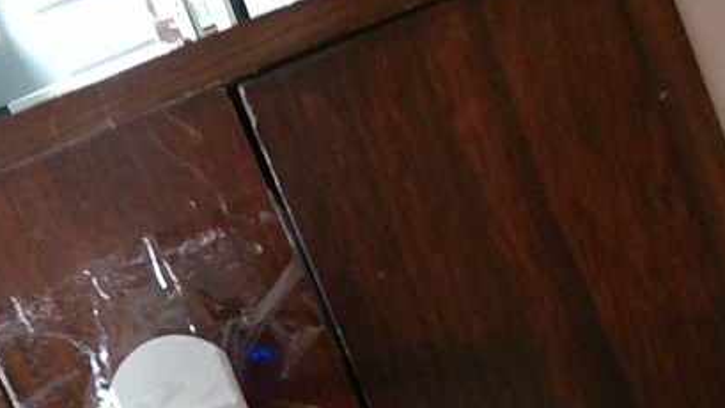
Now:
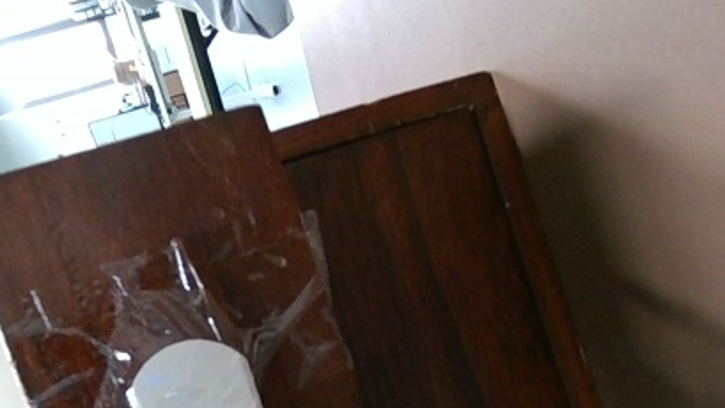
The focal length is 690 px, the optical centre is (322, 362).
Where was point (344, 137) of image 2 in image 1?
[399, 5]
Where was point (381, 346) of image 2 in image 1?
[473, 332]
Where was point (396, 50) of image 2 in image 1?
out of view
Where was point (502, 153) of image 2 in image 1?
[653, 11]
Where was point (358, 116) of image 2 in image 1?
out of view
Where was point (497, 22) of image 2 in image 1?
out of view
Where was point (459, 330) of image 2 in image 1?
[593, 299]
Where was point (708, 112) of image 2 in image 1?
out of view
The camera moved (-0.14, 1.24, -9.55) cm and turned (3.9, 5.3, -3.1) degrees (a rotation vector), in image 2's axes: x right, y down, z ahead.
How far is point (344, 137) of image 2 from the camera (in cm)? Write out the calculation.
In image 1: (399, 5)
Lens distortion: small
Without the rotation = (399, 5) rotated by (-3.9, -5.3, 3.1) degrees = (351, 68)
Disparity in y = 68 − 137 = -69 px
Pixels from centre = 68 − 362 = -294 px
Depth = (focal length × move down − pixels from centre × move ahead) ÷ disparity = (690 × 1.24 − (-294) × (-9.55)) ÷ (-69) = (855.6 − 2807.7) ÷ (-69) = -1952.1 ÷ (-69) = 28.3 cm
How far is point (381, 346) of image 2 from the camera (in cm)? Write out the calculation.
In image 1: (473, 332)
Lens distortion: small
Without the rotation = (473, 332) rotated by (-3.9, -5.3, 3.1) degrees = (407, 385)
Disparity in y = 385 − 346 = 39 px
Pixels from centre = 385 − 362 = 23 px
Depth = (focal length × move down − pixels from centre × move ahead) ÷ disparity = (690 × 1.24 − 23 × (-9.55)) ÷ 39 = (855.6 − (-219.65)) ÷ 39 = 1075.25 ÷ 39 = 27.6 cm
